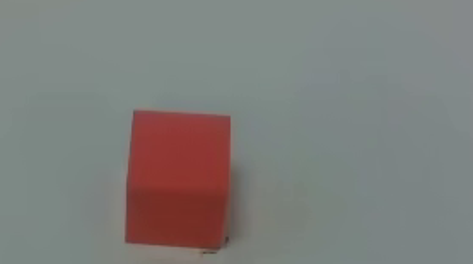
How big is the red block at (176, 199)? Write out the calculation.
Physical span ≈ 5.5 cm
Opposite edges: (174, 246), (182, 115)
Span in pixels = sqrt((182 - 174)^2 + (246 - 115)^2) = 131 px
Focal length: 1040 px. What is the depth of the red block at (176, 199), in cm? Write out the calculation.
Depth = focal length * physical span / span in pixels = 1040 * 5.5 / 131 = 43.7 cm
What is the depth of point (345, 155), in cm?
47.4
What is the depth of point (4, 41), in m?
0.506
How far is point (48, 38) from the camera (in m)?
0.508
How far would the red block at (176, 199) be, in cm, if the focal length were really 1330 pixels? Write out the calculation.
Depth = focal length * physical span / span in pixels = 1330 * 5.5 / 131 = 55.8 cm
